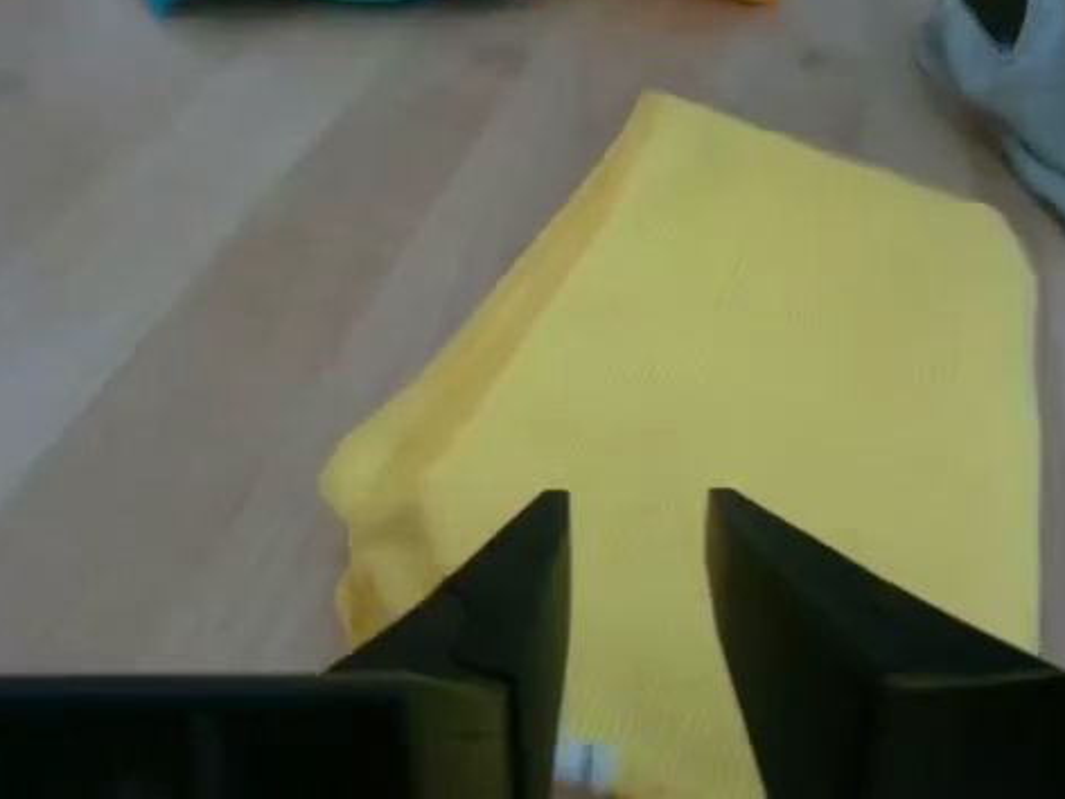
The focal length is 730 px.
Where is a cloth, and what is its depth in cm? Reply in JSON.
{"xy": [752, 332], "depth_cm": 22.3}
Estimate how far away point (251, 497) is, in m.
0.17
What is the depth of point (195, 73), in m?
0.26
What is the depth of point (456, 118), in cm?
27.0
